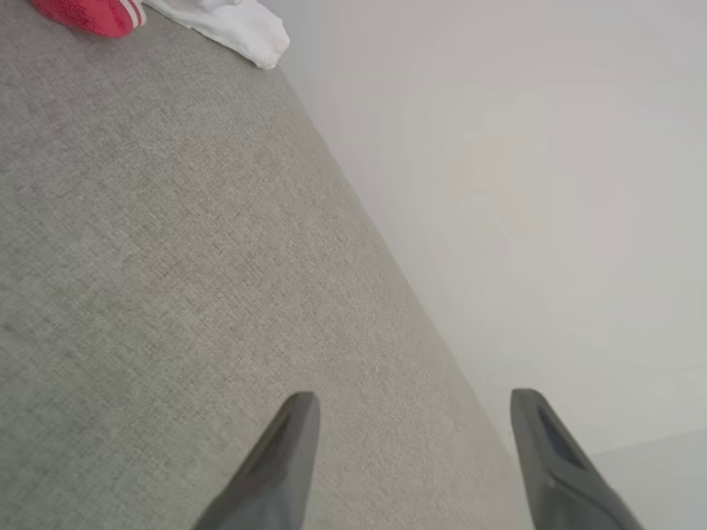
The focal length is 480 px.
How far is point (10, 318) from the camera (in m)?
0.129
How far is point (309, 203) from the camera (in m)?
0.271
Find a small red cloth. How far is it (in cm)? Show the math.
Position in the image: (110, 15)
Edge pixels: (38, 10), (141, 10)
Apparent span = 141 - 38 = 103 px
Physical span: about 3.8 cm
Distance = focal length * physical span / apparent span = 480 * 3.8 / 103 = 17.7 cm
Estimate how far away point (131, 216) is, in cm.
17.1
